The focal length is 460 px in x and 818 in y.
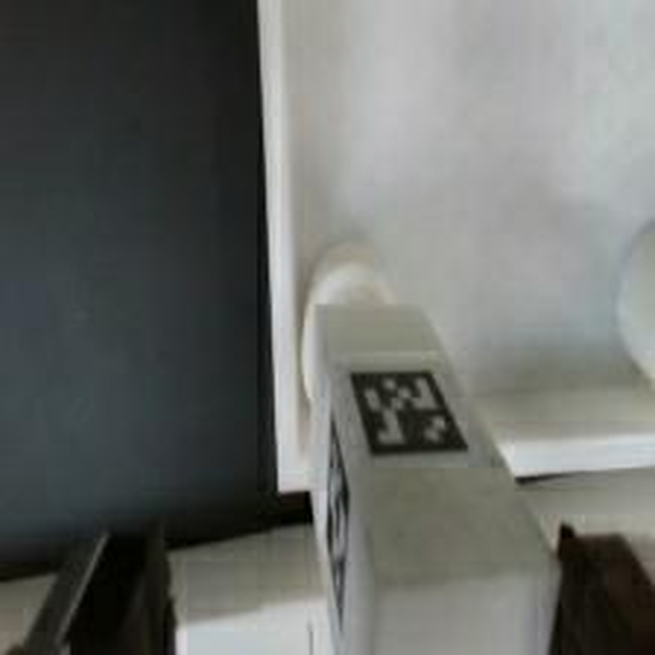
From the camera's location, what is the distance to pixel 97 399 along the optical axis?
0.581ft

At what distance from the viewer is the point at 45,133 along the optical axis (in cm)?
16.3

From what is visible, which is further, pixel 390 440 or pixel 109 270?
pixel 109 270

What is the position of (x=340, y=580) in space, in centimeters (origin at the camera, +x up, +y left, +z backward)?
(-2.7, -0.2, -8.6)

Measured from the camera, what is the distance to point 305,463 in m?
0.155

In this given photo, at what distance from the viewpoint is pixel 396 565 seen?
0.079 meters

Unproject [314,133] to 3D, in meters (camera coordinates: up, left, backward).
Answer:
(0.037, 0.006, -0.162)

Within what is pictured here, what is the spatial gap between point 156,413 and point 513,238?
0.139 m

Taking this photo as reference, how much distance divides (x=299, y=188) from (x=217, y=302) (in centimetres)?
4.0

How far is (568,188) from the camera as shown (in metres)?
0.166

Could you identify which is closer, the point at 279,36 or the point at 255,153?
the point at 279,36

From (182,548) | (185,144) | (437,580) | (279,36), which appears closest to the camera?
(437,580)

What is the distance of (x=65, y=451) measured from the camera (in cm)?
18.0

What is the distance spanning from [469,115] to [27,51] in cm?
15.3

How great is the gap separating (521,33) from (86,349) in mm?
170

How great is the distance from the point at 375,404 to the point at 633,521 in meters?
0.110

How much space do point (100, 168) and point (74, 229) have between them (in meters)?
0.016

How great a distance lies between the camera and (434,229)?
168mm

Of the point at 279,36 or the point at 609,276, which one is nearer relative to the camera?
the point at 279,36

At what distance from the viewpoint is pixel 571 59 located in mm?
160

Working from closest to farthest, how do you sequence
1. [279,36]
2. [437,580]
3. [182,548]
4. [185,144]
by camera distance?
[437,580] → [279,36] → [185,144] → [182,548]

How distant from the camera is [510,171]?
165 mm

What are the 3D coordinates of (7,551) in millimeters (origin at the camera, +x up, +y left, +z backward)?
(-52, 130, -185)
